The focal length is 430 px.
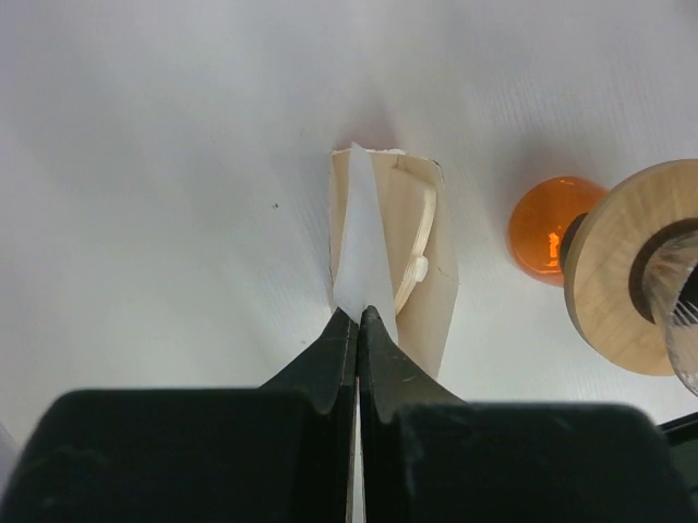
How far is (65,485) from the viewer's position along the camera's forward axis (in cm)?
3.0

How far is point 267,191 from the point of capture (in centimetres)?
34.5

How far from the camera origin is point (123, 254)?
354 millimetres

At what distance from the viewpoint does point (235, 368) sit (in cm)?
38.5

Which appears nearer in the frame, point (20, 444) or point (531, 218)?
point (531, 218)

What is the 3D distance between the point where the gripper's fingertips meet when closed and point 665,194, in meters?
0.176

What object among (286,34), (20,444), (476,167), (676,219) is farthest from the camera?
(20,444)

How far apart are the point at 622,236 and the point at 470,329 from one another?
18.3cm

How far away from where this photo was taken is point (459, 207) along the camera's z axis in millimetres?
353

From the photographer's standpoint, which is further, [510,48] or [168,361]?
[168,361]

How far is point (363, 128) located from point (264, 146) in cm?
7.9

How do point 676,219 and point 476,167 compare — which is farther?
point 476,167

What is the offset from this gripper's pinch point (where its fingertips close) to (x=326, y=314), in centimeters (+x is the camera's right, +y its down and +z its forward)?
(-2.5, 2.6, 22.4)

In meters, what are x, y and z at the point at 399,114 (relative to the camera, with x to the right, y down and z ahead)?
(0.035, -0.115, 0.332)

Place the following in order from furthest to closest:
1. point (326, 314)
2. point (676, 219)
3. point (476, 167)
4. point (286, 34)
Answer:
point (326, 314), point (476, 167), point (286, 34), point (676, 219)

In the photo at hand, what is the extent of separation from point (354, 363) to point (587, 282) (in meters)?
0.179

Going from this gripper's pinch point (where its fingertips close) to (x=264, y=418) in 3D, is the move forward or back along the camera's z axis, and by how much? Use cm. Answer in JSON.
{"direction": "back", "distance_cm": 11.6}

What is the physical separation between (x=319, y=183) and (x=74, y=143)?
193 mm

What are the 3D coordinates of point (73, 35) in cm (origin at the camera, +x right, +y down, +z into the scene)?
(-20.7, -16.7, 31.0)

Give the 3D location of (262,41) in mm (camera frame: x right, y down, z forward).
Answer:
(-69, -165, 316)

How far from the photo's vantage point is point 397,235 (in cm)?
23.6

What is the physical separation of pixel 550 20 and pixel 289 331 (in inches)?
12.76

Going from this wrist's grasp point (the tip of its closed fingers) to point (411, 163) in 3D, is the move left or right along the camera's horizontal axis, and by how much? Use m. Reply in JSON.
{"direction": "right", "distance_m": 0.029}

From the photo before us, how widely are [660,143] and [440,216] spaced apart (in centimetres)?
24.0

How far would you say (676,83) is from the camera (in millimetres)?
331

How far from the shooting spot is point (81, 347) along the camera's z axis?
0.376 metres

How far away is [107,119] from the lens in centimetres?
32.6
